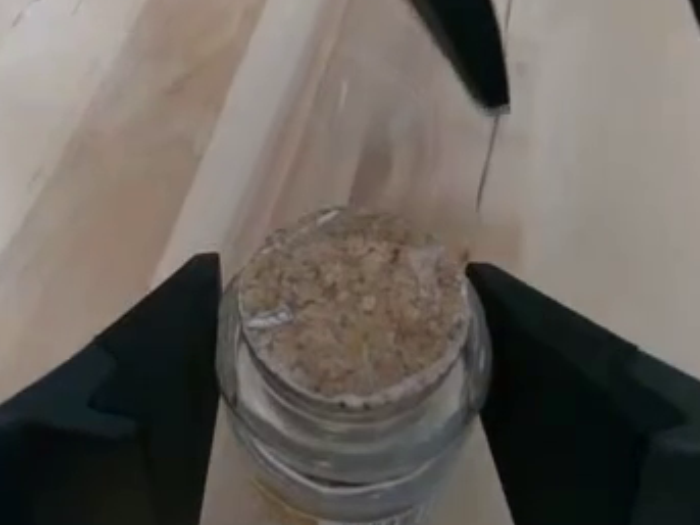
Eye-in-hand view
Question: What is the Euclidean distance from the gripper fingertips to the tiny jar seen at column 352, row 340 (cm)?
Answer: 2.7 cm.

